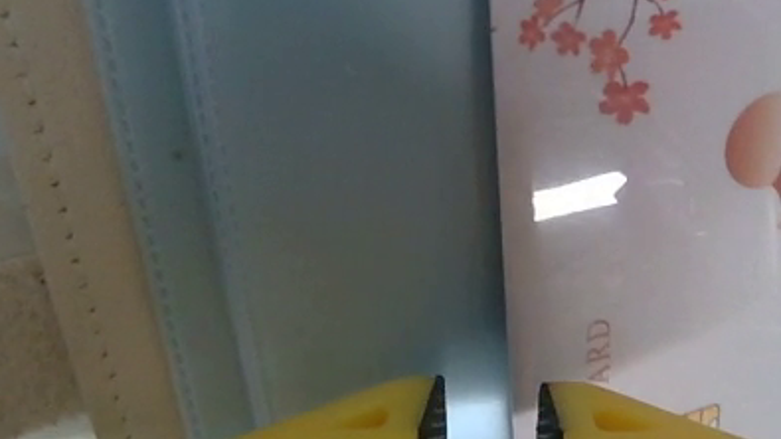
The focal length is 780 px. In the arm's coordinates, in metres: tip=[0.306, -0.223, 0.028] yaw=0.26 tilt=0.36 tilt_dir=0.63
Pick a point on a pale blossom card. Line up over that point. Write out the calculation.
Pale blossom card: at (659, 226)
Where the gripper would land: (473, 378)
Offset right in the picture ≈ 0.024 m
Offset up in the picture ≈ 0.020 m
Picture right, in the arm's axes = (cos(yaw), sin(yaw)) = (cos(0.26), sin(0.26)) = (0.966, 0.257)
Picture up, in the arm's axes = (-sin(yaw), cos(yaw)) = (-0.257, 0.966)
Move = offset right · picture right + offset up · picture up = 0.024 · (0.966, 0.257) + 0.020 · (-0.257, 0.966) = (0.018, 0.025) m
Target = tip + move = (0.306, -0.223) + (0.018, 0.025) = (0.324, -0.198) m
Distance to move = √(0.018² + 0.025²) = 0.031 m
Already lined up (within 0.02 m)? 0.031 ≥ 0.02, so no
